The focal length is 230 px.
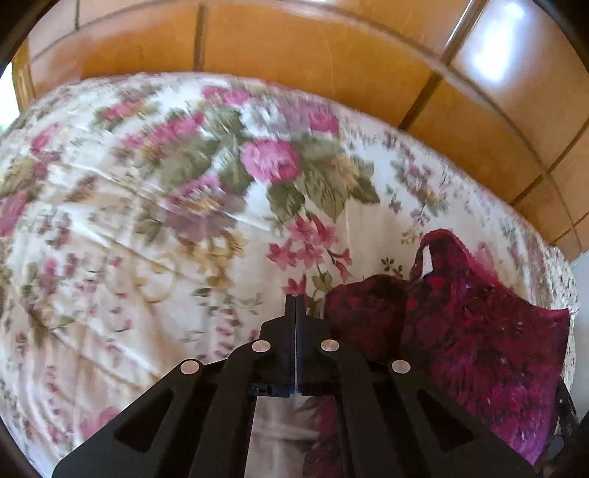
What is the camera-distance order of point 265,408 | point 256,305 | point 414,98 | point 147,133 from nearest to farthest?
point 265,408 < point 256,305 < point 147,133 < point 414,98

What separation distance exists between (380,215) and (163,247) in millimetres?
170

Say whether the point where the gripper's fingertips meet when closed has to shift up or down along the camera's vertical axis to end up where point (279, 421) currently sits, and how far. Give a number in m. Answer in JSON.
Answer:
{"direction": "down", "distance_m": 0.063}

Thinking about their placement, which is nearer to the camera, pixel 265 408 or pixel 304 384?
pixel 304 384

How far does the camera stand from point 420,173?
232 millimetres

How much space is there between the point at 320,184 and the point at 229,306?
0.120 metres

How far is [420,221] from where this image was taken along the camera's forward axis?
0.193 m

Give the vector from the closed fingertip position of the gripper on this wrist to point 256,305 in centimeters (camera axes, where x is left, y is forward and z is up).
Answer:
(2.3, 0.1, 0.0)

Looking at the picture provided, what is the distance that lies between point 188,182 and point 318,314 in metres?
0.135

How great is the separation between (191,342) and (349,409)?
9.7cm

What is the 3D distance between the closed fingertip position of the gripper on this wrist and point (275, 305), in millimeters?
12

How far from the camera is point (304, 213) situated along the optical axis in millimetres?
168

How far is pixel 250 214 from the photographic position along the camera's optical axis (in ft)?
0.520

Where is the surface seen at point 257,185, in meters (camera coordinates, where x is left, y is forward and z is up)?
(0.029, 0.170, 0.047)

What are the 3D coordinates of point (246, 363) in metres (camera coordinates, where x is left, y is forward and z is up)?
(0.016, 0.068, -0.039)

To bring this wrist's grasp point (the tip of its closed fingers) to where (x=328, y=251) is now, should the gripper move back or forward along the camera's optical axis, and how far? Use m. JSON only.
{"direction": "forward", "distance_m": 0.029}

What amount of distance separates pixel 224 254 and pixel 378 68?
356 mm

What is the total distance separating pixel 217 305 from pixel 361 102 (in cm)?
37.6

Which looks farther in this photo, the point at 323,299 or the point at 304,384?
the point at 323,299

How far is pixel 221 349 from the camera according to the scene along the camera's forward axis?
0.114m

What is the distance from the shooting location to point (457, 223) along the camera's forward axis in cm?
21.0

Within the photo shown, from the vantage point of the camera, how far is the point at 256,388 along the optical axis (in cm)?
6.4

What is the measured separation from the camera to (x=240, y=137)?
18.7 centimetres

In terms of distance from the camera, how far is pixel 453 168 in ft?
0.902

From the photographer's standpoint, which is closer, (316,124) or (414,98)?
(316,124)

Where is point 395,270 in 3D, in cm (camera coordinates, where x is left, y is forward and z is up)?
(-7.9, 16.4, -1.9)

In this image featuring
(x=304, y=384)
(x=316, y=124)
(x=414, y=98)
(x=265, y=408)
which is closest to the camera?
(x=304, y=384)
